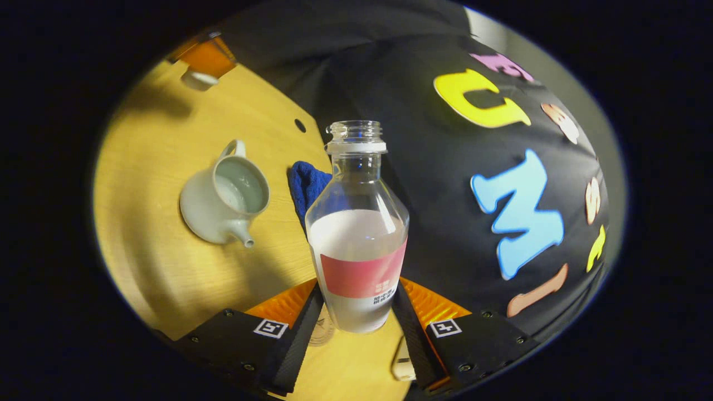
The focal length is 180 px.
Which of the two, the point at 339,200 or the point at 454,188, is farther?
the point at 454,188

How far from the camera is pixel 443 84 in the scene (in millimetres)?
433

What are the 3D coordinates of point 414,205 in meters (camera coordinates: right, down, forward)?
(0.148, -0.001, 0.455)

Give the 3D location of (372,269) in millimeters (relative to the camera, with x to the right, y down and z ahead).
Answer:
(7, 34, 79)

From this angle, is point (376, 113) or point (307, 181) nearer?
point (307, 181)

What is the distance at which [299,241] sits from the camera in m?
0.277

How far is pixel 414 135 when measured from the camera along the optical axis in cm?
46.9

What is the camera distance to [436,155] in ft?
1.463

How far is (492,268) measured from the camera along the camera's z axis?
1.189ft

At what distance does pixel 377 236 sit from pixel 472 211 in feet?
1.435

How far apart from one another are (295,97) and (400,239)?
760mm

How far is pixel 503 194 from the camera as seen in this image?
37.2 cm

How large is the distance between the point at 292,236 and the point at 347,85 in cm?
62.2

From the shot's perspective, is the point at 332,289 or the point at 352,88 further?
the point at 352,88

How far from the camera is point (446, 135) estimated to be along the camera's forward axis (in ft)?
1.441

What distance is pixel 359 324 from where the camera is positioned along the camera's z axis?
0.355 ft

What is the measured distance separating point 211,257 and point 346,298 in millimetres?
151
